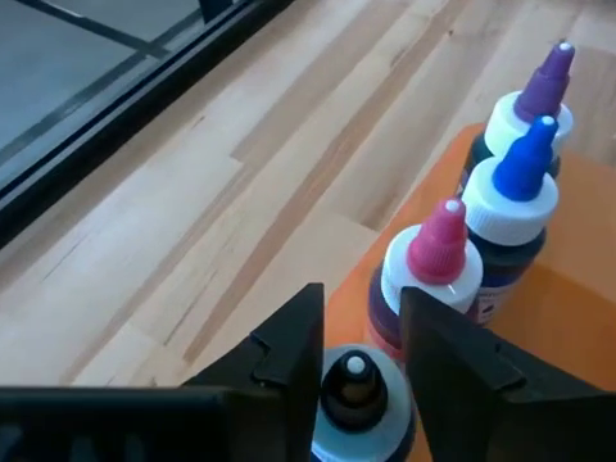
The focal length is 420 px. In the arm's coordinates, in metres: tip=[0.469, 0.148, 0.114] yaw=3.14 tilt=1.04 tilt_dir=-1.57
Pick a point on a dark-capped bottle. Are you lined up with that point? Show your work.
Dark-capped bottle: pixel (357, 390)
Going straight down, the gripper lands at: (357, 417)
Error right in the picture ≈ -0.005 m
Error up in the picture ≈ -0.025 m (as if seen from straight overhead; perspective puts the point's pixel above the landing spot)
Picture right, in the arm's axes = (cos(yaw), sin(yaw)) = (cos(3.14), sin(3.14)) = (-1.000, 0.002)
Picture up, in the arm's axes = (-sin(yaw), cos(yaw)) = (-0.002, -1.000)
Move = error right × picture right + error up × picture up = -0.005 × (-1.000, 0.002) + (-0.025) × (-0.002, -1.000) = (0.005, 0.025) m
Target = tip + move = (0.469, 0.148) + (0.005, 0.025) = (0.474, 0.173) m
Distance to move = √(0.005² + 0.025²) = 0.025 m
Lined up (within 0.02 m)? 0.025 ≥ 0.02, so no
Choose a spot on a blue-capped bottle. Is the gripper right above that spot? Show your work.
Blue-capped bottle: pixel (515, 207)
Going straight down, the gripper lands at: (357, 417)
Error right in the picture ≈ 0.044 m
Error up in the picture ≈ 0.029 m
Picture right, in the arm's axes = (cos(yaw), sin(yaw)) = (cos(3.14), sin(3.14)) = (-1.000, 0.002)
Picture up, in the arm's axes = (-sin(yaw), cos(yaw)) = (-0.002, -1.000)
Move = error right × picture right + error up × picture up = 0.044 × (-1.000, 0.002) + 0.029 × (-0.002, -1.000) = (-0.044, -0.029) m
Target = tip + move = (0.469, 0.148) + (-0.044, -0.029) = (0.425, 0.119) m
Distance to move = √((-0.044)² + (-0.029)²) = 0.053 m
Lined up (within 0.02 m)? 0.053 ≥ 0.02, so no
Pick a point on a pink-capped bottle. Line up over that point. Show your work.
Pink-capped bottle: pixel (431, 275)
Going straight down, the gripper lands at: (357, 417)
Error right in the picture ≈ 0.015 m
Error up in the picture ≈ 0.004 m
Picture right, in the arm's axes = (cos(yaw), sin(yaw)) = (cos(3.14), sin(3.14)) = (-1.000, 0.002)
Picture up, in the arm's axes = (-sin(yaw), cos(yaw)) = (-0.002, -1.000)
Move = error right × picture right + error up × picture up = 0.015 × (-1.000, 0.002) + 0.004 × (-0.002, -1.000) = (-0.015, -0.004) m
Target = tip + move = (0.469, 0.148) + (-0.015, -0.004) = (0.454, 0.144) m
Distance to move = √((-0.015)² + (-0.004)²) = 0.016 m
Lined up before the move (within 0.02 m)? 0.016 < 0.02, so yes
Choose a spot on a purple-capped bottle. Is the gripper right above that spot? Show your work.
Purple-capped bottle: pixel (546, 90)
Going straight down, the gripper lands at: (357, 417)
Error right in the picture ≈ 0.061 m
Error up in the picture ≈ 0.068 m
Picture right, in the arm's axes = (cos(yaw), sin(yaw)) = (cos(3.14), sin(3.14)) = (-1.000, 0.002)
Picture up, in the arm's axes = (-sin(yaw), cos(yaw)) = (-0.002, -1.000)
Move = error right × picture right + error up × picture up = 0.061 × (-1.000, 0.002) + 0.068 × (-0.002, -1.000) = (-0.061, -0.068) m
Target = tip + move = (0.469, 0.148) + (-0.061, -0.068) = (0.408, 0.080) m
Distance to move = √((-0.061)² + (-0.068)²) = 0.091 m
Lined up (within 0.02 m)? 0.091 ≥ 0.02, so no
